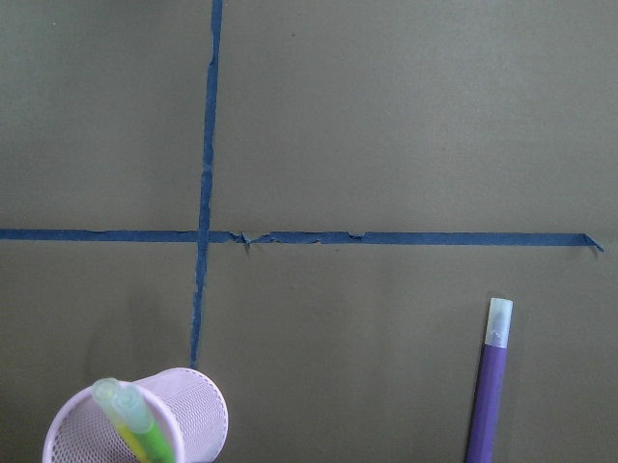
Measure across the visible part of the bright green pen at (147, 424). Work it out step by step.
True size ≈ 1.5 cm
Edge pixels: (133, 433), (155, 420)
Size in pixels = √((155 − 133)² + (433 − 420)²) = 26 px
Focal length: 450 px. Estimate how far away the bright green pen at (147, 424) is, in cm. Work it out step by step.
Distance from the camera = focal length × true size ÷ size in pixels = 450 × 1.5 ÷ 26 = 26.0 cm
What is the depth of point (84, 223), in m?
0.400
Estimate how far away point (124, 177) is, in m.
0.402
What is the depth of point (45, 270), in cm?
39.8
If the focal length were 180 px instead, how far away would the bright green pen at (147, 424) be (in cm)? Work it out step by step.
Distance from the camera = focal length × true size ÷ size in pixels = 180 × 1.5 ÷ 26 = 10.4 cm
